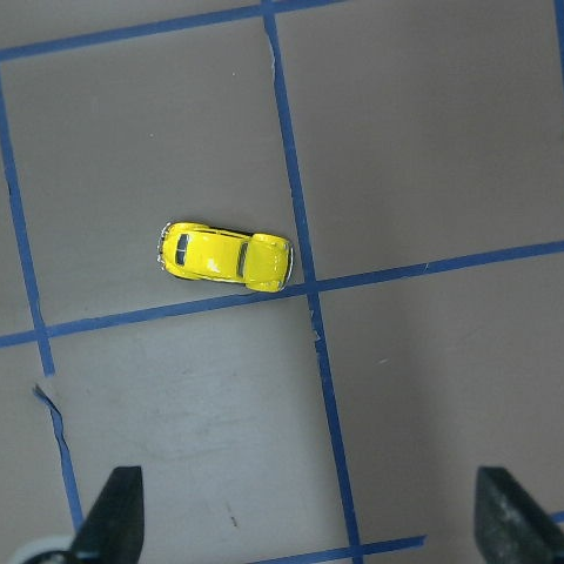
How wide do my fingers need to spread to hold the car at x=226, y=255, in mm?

44 mm.

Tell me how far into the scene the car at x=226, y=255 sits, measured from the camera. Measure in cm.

43.9 cm.

